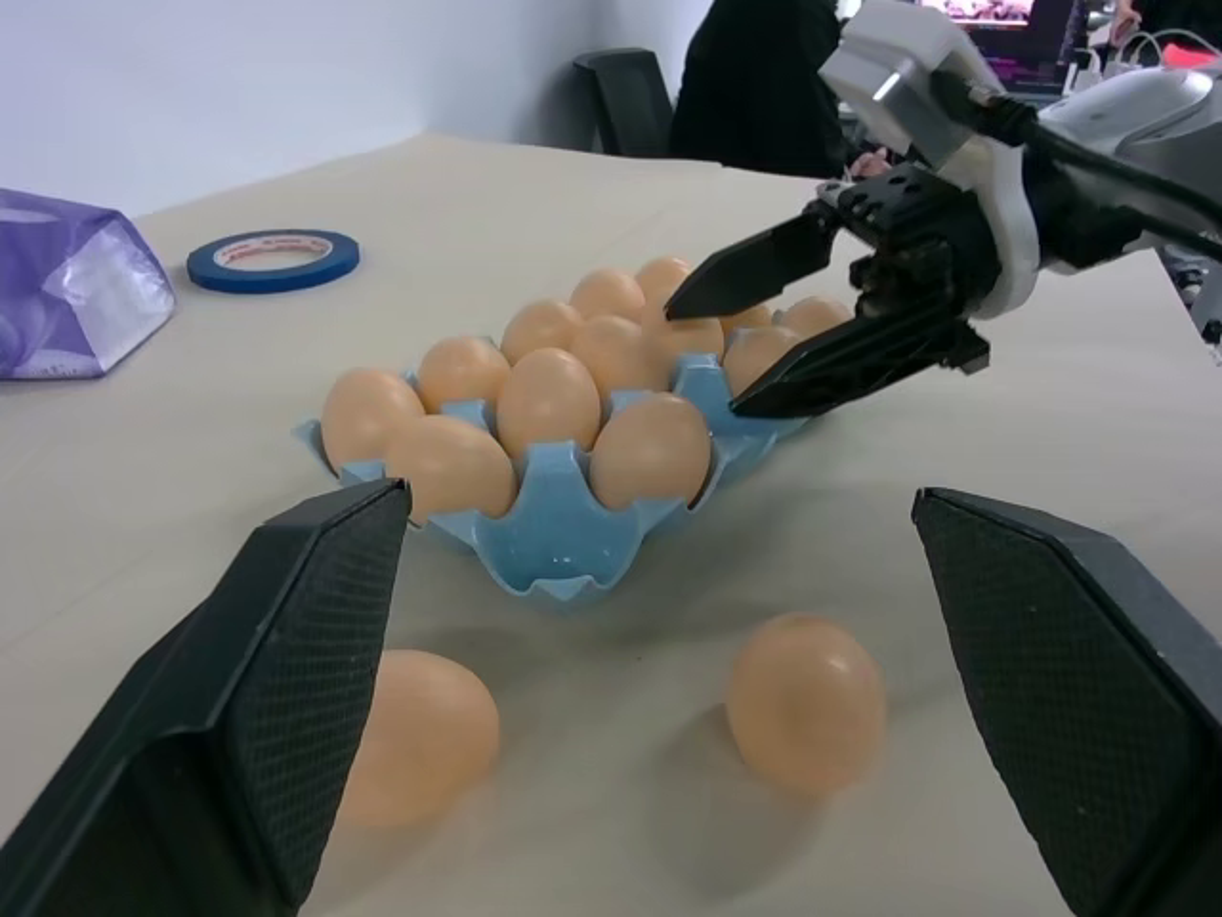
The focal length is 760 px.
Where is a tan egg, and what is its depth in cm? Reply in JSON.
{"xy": [447, 759], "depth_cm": 16.8}
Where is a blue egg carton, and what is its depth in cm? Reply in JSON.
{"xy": [562, 549], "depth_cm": 23.9}
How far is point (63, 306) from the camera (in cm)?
39.0
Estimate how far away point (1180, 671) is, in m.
0.06
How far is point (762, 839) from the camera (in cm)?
18.5
